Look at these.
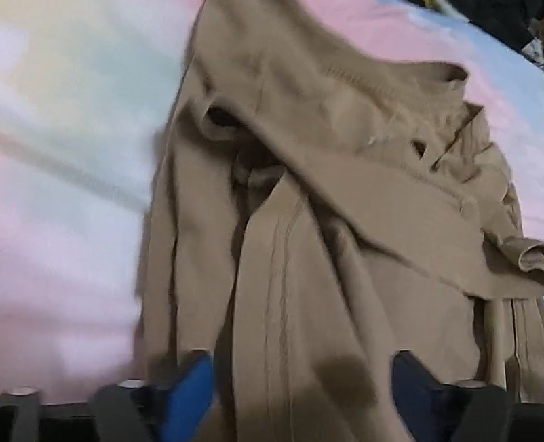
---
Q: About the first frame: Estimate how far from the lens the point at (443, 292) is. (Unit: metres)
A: Approximately 0.240 m
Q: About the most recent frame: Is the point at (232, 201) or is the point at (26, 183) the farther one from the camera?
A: The point at (232, 201)
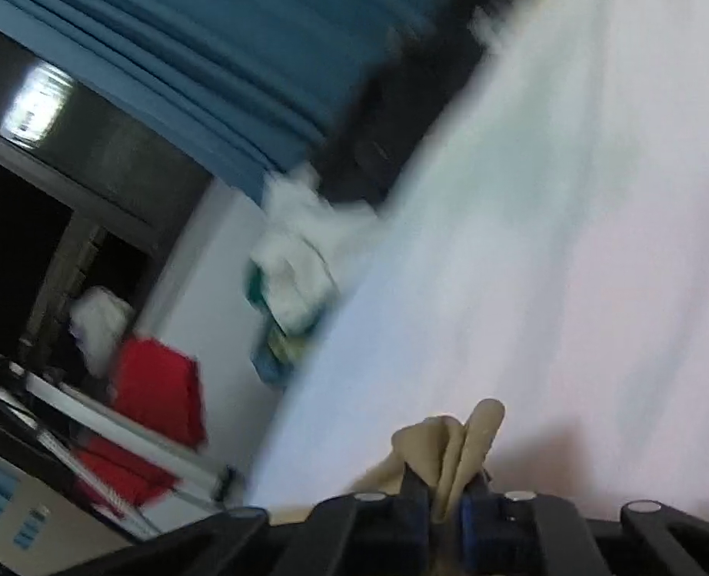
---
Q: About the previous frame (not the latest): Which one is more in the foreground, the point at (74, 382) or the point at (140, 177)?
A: The point at (74, 382)
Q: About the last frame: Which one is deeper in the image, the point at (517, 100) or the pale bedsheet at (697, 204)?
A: The point at (517, 100)
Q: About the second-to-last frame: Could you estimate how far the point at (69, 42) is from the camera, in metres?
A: Approximately 0.233 m
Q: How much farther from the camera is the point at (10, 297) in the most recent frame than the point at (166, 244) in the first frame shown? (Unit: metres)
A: 1.492 m
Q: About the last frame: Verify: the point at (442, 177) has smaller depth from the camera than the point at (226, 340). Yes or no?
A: Yes
